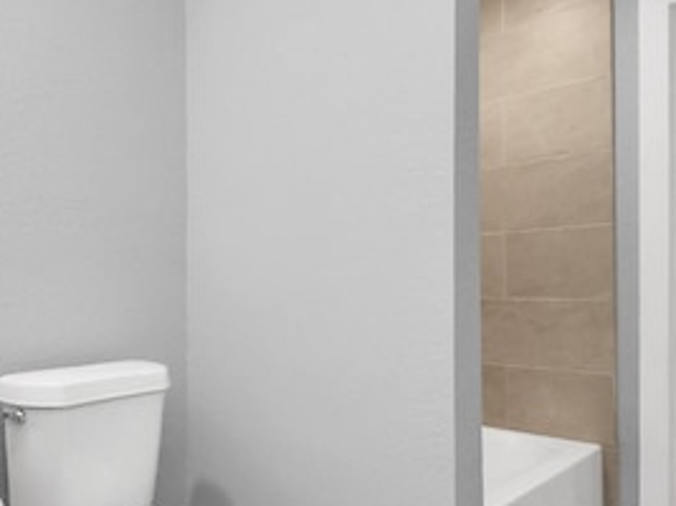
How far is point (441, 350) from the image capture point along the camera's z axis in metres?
1.39

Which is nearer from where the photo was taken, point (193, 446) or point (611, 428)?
point (193, 446)

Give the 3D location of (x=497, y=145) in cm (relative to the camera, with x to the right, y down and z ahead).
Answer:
(62, -44, 292)

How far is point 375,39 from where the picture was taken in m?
1.50

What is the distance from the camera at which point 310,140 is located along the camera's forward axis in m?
1.61

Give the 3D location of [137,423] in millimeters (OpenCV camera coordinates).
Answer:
(-481, 409, 1384)

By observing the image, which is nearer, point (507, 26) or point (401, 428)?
point (401, 428)

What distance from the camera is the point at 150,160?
1768 millimetres

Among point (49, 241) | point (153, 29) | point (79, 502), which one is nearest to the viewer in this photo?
point (79, 502)

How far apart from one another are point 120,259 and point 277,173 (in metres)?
0.50

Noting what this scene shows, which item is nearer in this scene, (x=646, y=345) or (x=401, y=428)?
(x=401, y=428)

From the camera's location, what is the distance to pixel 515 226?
288cm

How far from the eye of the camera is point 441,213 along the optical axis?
1.40 metres

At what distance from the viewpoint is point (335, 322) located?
155 cm

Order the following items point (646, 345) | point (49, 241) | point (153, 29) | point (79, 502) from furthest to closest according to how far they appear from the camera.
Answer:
point (646, 345) > point (153, 29) > point (49, 241) > point (79, 502)

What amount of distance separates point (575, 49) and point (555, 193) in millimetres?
562

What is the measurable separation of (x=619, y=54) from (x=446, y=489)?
1992mm

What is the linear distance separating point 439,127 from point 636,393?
5.54 ft

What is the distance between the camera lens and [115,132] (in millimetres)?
1667

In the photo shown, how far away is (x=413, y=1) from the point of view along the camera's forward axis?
1.44 metres

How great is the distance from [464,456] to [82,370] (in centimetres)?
88

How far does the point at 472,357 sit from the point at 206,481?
0.90 metres

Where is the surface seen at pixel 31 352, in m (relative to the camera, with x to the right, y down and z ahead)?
(-0.78, 0.26, 1.43)
